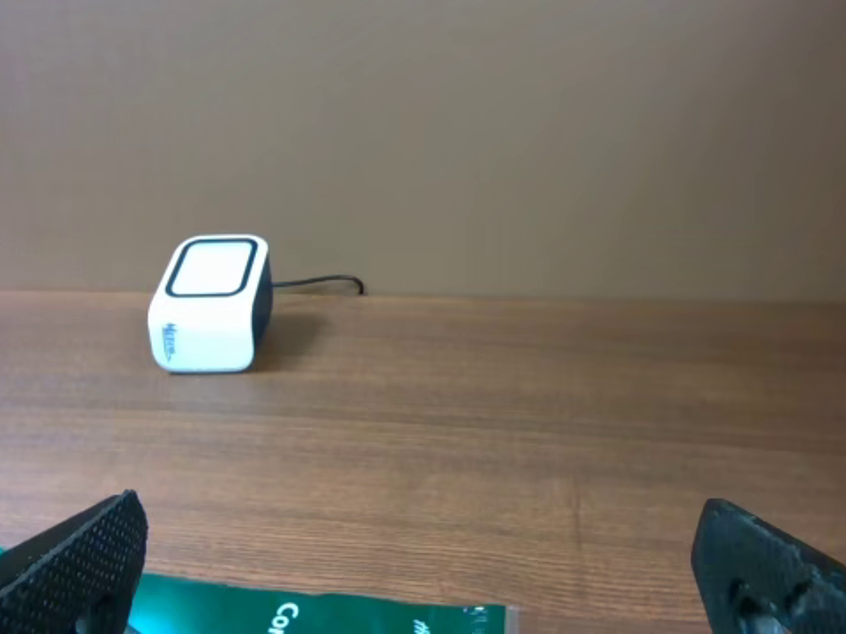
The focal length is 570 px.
Alignment to the green glove package near (180, 606), two components please: lateral and vertical. Use a full sentence. The in-plane displacement between the gripper axis and the green glove package near (180, 606) amounts to 0.118 m to the left and 0.175 m down.
